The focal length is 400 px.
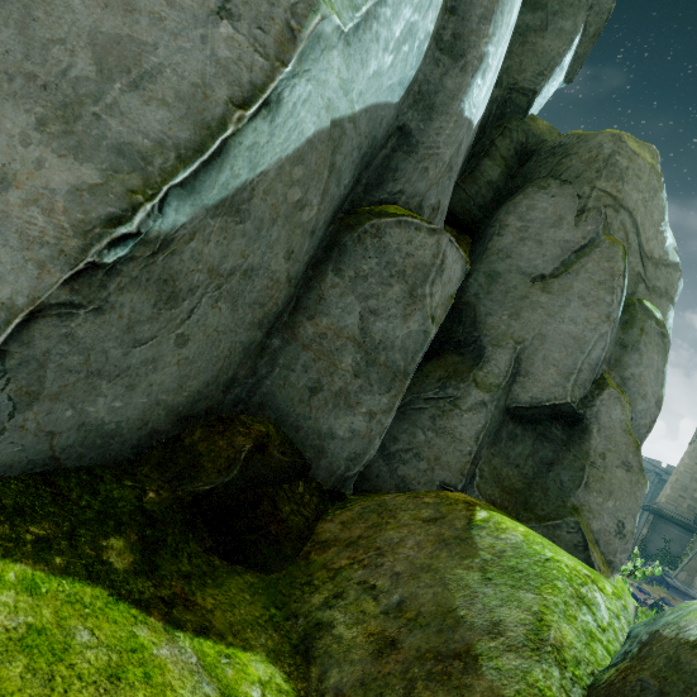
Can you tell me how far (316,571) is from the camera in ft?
11.5

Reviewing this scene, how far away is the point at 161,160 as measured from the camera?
2569 millimetres

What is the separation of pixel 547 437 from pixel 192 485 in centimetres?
520

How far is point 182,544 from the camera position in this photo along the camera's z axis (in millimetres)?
3085

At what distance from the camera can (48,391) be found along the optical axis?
8.79 feet

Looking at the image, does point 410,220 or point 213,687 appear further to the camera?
point 410,220

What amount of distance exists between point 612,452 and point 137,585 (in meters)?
6.07

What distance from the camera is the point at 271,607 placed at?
3.09m

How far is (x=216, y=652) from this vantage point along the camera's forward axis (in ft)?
8.06

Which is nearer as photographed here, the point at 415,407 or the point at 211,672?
the point at 211,672

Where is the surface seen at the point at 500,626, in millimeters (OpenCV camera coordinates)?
(1021, 1863, 2613)

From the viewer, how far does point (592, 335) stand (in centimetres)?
599

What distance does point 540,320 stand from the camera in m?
6.30

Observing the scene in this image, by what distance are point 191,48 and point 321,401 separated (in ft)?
10.9

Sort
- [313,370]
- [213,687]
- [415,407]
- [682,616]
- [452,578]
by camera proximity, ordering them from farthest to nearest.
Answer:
1. [415,407]
2. [313,370]
3. [452,578]
4. [682,616]
5. [213,687]

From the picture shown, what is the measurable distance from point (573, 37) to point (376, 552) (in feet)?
34.5

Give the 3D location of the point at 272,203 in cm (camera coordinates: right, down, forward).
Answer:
(-61, -118, 337)

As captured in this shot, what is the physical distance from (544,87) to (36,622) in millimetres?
11115

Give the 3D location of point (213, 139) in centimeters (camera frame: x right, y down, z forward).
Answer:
(-86, -133, 267)

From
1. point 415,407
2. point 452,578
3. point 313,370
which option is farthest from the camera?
point 415,407

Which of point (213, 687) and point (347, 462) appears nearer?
point (213, 687)

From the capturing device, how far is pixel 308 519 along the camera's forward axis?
4.10 m

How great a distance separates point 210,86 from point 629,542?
706cm
